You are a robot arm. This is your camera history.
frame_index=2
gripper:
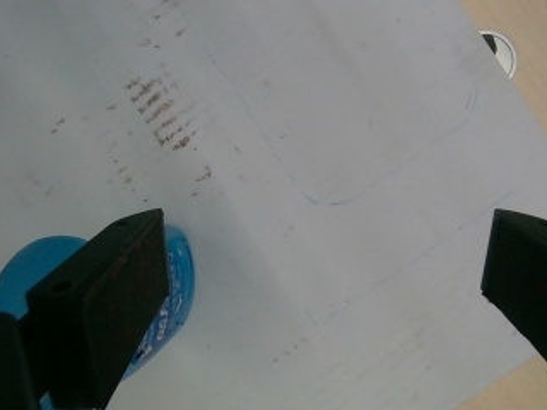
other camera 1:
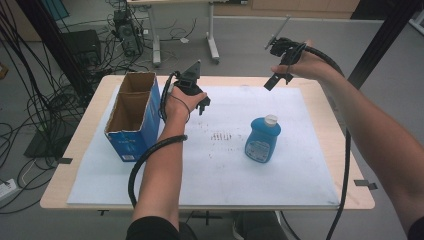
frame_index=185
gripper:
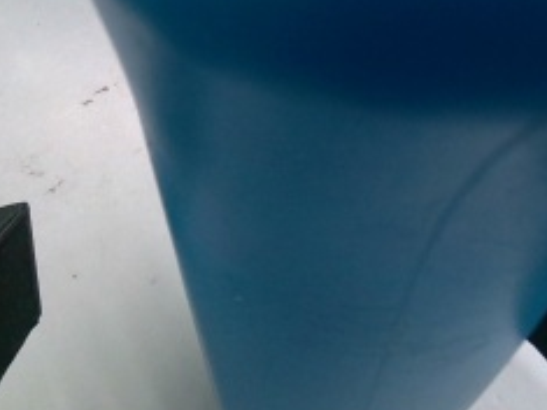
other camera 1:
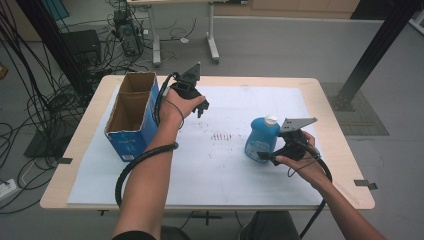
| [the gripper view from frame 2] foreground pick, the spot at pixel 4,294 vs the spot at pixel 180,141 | spot at pixel 4,294 |
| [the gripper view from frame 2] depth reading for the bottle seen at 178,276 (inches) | 11 |
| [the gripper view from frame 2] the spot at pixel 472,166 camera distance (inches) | 12 |
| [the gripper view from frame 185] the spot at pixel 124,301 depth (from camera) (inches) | 7 |
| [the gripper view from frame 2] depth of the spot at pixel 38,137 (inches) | 13 |
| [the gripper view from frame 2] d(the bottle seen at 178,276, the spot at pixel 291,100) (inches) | 7 |
